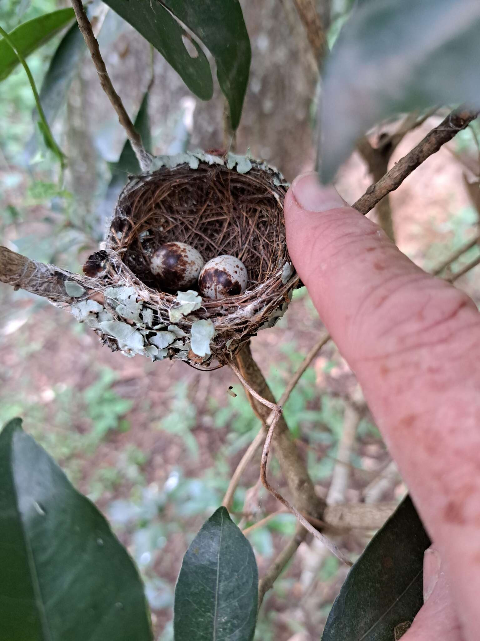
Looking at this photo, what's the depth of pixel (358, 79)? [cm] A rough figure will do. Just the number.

7

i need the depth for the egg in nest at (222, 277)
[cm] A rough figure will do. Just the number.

17

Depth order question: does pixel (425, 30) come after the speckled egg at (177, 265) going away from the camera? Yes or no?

no

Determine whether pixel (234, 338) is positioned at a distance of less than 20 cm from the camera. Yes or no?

yes

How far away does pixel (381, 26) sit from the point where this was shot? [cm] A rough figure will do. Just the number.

8

